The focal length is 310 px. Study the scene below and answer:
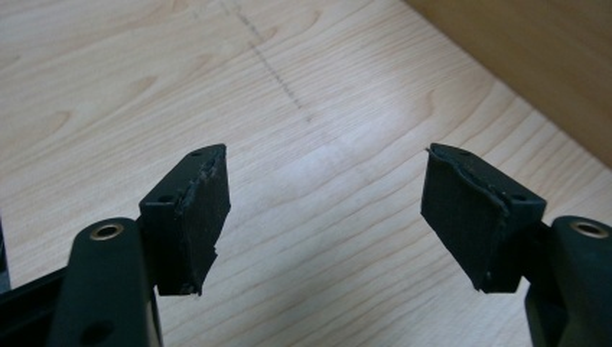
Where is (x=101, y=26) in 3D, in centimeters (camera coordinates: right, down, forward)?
(-13.6, -9.8, 20.7)

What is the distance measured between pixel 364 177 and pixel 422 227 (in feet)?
0.116

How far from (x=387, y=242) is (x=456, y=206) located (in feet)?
0.191

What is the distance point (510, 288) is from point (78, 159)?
189mm

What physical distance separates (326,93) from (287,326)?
0.122 meters

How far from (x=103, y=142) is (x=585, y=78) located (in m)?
0.240

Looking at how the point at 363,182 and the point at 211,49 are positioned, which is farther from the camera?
the point at 211,49

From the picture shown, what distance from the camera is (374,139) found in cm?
16.5

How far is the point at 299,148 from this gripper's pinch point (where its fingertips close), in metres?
0.056

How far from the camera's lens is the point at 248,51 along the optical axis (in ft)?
0.643

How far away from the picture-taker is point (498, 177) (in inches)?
3.12

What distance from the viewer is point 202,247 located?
0.082 m

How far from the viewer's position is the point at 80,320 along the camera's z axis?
4.9 cm

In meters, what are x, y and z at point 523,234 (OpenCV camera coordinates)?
(0.049, 0.014, 0.071)

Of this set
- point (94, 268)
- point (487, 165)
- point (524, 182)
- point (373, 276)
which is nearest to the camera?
point (94, 268)

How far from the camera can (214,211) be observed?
91 mm

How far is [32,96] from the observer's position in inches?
7.04

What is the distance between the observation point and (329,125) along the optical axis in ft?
0.556

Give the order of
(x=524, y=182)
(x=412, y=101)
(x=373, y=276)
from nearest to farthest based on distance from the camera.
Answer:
(x=373, y=276) < (x=524, y=182) < (x=412, y=101)

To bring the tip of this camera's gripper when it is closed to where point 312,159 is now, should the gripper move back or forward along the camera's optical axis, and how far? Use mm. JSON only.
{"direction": "forward", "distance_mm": 51}

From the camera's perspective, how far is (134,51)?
0.643ft

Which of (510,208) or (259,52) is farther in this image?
(259,52)

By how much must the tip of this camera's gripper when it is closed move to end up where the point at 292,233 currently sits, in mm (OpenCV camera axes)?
(-11, 31, 33)

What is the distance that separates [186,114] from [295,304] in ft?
0.375

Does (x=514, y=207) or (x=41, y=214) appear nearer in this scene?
(x=514, y=207)

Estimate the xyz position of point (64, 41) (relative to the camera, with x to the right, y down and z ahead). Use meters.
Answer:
(-0.156, -0.085, 0.200)

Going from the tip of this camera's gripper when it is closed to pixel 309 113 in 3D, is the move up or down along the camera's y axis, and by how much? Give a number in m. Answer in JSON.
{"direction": "up", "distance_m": 0.028}
